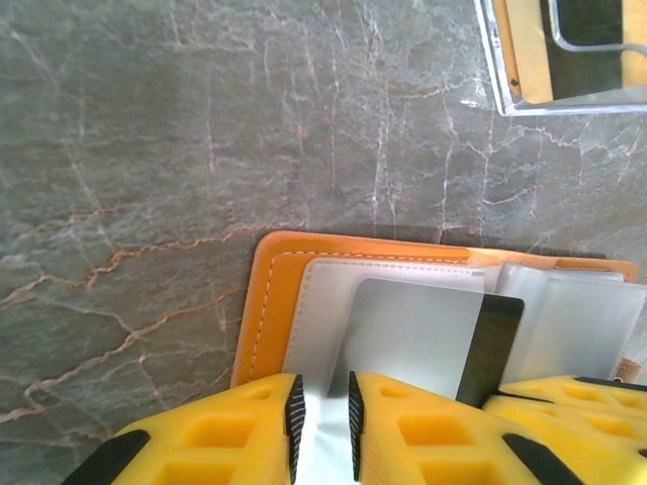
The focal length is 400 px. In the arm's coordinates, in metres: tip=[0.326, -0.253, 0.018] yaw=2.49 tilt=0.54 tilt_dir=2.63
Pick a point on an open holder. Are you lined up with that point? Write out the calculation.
Open holder: at (264, 303)
Going straight down, the gripper lands at: (321, 388)
Offset right in the image ≈ -0.011 m
Offset up in the image ≈ 0.024 m
Image right, in the arm's axes = (cos(yaw), sin(yaw)) = (cos(2.49), sin(2.49)) = (-0.795, 0.606)
Image up, in the arm's axes = (-sin(yaw), cos(yaw)) = (-0.606, -0.795)
Move = offset right × image right + offset up × image up = -0.011 × (-0.795, 0.606) + 0.024 × (-0.606, -0.795) = (-0.006, -0.026) m
Target = tip + move = (0.326, -0.253) + (-0.006, -0.026) = (0.320, -0.279) m
Distance to move = √((-0.006)² + (-0.026)²) = 0.027 m
Lined up (within 0.02 m)? 0.027 ≥ 0.02, so no
